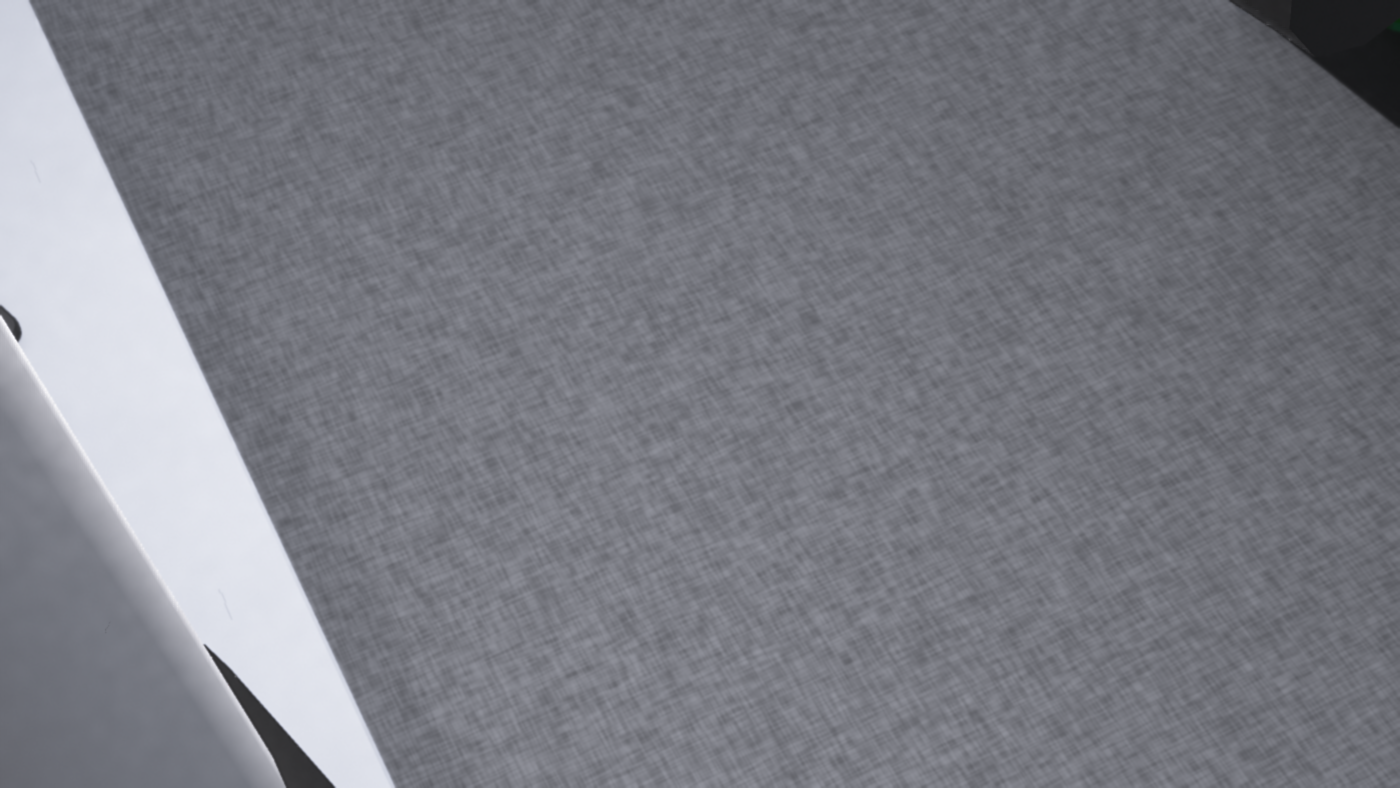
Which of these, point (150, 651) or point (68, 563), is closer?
point (68, 563)

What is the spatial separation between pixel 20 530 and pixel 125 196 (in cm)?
158.3

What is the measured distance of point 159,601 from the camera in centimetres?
59.2

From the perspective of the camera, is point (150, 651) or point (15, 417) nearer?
point (15, 417)

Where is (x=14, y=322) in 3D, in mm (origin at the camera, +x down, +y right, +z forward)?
(-37, -354, 1133)

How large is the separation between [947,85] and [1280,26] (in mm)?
1634

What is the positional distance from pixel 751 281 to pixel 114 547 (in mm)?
1422

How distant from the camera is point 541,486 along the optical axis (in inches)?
71.99

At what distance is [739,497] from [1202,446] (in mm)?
393

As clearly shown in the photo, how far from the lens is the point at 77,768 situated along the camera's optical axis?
1.898 ft

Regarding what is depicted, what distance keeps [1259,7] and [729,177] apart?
5.117ft

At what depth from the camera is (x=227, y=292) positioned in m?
1.960

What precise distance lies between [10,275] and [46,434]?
26.95 inches

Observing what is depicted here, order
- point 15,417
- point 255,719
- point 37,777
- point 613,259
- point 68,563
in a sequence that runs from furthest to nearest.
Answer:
point 613,259, point 255,719, point 37,777, point 68,563, point 15,417

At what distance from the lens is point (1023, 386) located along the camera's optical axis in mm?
1886

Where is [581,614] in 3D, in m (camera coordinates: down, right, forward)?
(0.176, -0.095, 1.753)

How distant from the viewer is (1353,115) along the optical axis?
2.075 m

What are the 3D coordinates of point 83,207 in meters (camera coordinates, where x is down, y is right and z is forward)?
(-0.101, -0.335, 1.191)

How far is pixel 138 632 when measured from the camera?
1.880ft

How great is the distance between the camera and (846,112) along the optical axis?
2.085 m

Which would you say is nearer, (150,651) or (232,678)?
(150,651)

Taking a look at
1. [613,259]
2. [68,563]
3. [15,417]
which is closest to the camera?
[15,417]

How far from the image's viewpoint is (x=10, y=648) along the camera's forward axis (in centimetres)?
52.7
